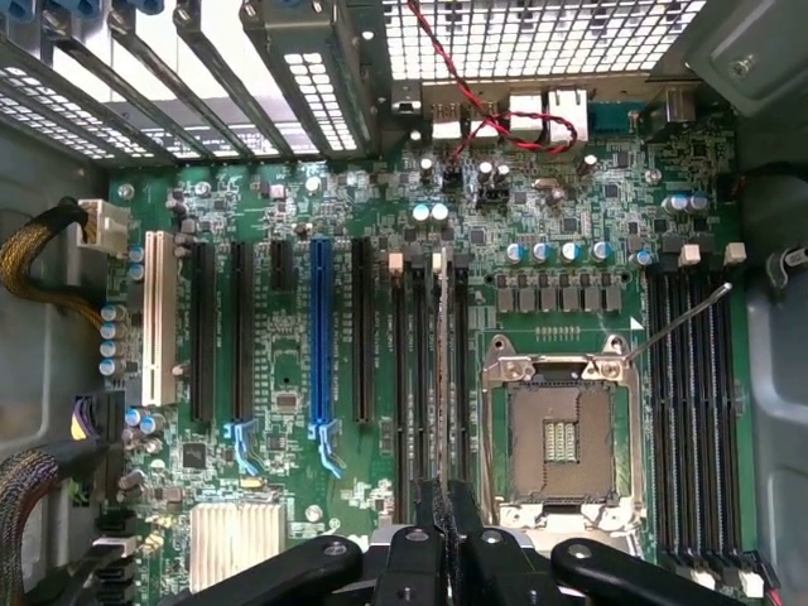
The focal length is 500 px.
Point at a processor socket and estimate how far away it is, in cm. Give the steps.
Pixel: (554, 436)
Endpoints: (480, 433), (641, 433)
Size in pixels = 641 - 480 = 161 px
Physical size ≈ 7.8 cm
Distance from the camera = focal length × physical size / size in pixels = 500 × 7.8 / 161 = 24.2 cm
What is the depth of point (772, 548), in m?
0.22
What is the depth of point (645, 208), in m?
0.24
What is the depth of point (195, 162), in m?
0.26
